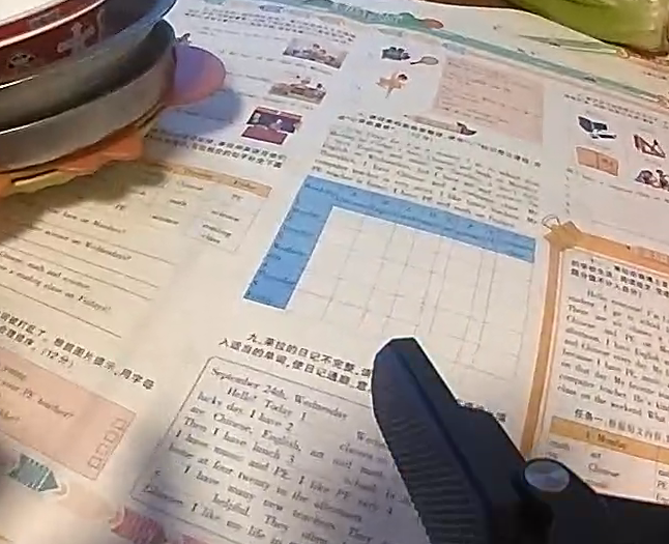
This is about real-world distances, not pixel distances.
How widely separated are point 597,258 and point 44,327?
23.0 cm

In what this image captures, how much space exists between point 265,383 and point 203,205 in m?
0.09

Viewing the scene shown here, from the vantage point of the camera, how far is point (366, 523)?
0.19 metres

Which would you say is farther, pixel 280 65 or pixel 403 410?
pixel 280 65

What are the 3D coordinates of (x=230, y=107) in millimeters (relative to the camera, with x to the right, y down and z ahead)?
(-53, -85, 317)

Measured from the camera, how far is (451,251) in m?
0.26

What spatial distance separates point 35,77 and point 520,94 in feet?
0.86

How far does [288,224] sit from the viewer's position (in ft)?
0.86

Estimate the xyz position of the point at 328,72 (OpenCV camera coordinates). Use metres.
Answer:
(-0.001, -0.111, 0.345)

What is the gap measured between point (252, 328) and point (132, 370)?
46 mm

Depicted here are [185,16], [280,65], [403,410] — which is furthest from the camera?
[185,16]

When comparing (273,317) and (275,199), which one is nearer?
(273,317)

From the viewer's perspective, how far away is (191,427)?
0.20m

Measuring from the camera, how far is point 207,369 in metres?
0.22

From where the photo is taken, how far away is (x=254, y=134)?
0.996 feet

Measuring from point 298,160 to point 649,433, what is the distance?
7.66 inches

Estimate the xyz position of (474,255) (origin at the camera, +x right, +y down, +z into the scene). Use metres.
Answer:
(0.059, -0.006, 0.263)

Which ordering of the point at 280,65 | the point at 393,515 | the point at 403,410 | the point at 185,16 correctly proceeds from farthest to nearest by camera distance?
the point at 185,16
the point at 280,65
the point at 393,515
the point at 403,410

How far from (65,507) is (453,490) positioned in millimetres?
139

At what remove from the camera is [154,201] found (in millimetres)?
266

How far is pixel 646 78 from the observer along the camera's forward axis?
1.255 feet

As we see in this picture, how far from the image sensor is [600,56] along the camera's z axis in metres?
0.39

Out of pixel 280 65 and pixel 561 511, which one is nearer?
pixel 561 511
